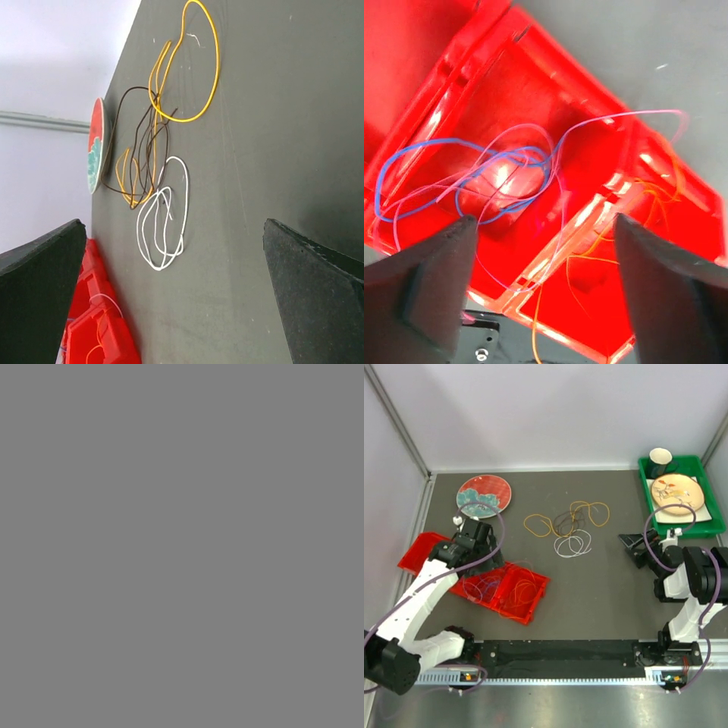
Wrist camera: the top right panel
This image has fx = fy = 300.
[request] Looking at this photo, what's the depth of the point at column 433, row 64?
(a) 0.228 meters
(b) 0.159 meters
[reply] a
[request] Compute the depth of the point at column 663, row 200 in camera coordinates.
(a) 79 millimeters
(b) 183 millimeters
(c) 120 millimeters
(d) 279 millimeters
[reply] d
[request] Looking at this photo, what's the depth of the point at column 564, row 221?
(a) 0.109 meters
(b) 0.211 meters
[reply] b
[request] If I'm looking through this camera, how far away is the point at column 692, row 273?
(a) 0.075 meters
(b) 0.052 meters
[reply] a
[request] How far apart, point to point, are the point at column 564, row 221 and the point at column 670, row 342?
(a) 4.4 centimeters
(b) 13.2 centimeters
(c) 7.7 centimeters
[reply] b
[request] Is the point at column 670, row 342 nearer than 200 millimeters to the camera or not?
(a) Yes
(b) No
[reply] a
